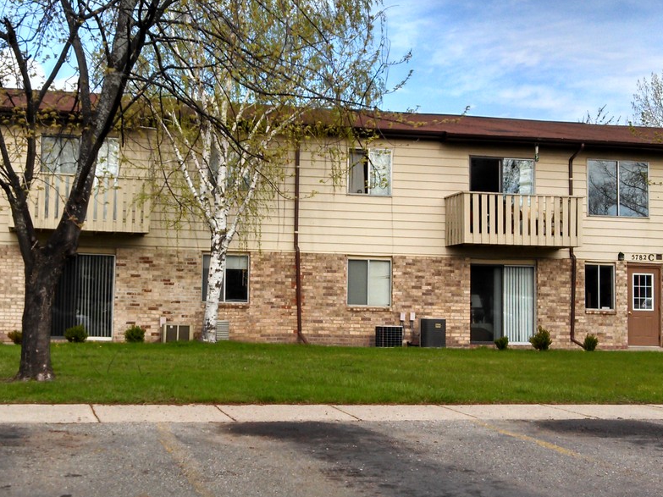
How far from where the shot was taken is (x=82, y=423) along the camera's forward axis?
9.25m

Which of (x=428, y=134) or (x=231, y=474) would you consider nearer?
(x=231, y=474)

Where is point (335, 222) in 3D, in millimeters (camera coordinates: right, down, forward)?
(100, -667, 23891)

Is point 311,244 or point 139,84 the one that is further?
point 311,244

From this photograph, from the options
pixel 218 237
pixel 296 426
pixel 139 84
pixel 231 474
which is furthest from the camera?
pixel 218 237

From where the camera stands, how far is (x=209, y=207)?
71.5 feet

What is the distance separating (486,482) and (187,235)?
16.3m

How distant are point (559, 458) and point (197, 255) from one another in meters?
15.4

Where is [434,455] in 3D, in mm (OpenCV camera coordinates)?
(912, 1838, 8494)

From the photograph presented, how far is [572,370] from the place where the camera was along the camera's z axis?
1726cm

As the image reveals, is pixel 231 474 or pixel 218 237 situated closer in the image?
pixel 231 474

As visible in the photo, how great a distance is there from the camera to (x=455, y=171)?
24698 mm

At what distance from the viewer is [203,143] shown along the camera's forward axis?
69.0ft

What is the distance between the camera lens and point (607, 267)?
84.8ft

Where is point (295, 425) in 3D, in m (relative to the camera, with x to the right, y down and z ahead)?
(-0.38, 1.85, 9.86)

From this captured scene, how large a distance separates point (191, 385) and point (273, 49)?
446 cm

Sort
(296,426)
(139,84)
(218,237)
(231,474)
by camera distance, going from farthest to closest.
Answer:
(218,237) → (139,84) → (296,426) → (231,474)

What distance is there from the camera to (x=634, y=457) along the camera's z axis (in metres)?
8.75

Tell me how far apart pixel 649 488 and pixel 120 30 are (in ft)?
27.3

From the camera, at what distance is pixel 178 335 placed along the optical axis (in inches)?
874

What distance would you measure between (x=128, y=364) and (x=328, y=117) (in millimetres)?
7407

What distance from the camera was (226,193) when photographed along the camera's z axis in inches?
850

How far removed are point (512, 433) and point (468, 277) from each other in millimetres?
15034
